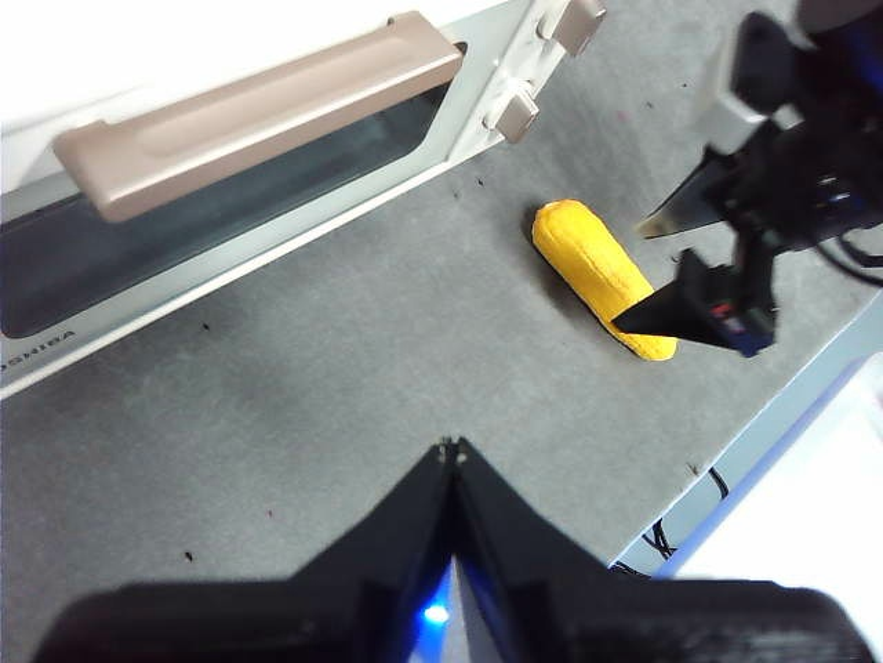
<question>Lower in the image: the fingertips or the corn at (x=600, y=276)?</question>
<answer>The fingertips</answer>
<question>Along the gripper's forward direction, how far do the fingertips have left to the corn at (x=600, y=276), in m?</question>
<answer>Approximately 0.303 m</answer>
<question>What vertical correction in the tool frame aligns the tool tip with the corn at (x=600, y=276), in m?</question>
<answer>0.042 m down</answer>
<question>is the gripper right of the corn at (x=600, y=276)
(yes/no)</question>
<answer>No</answer>
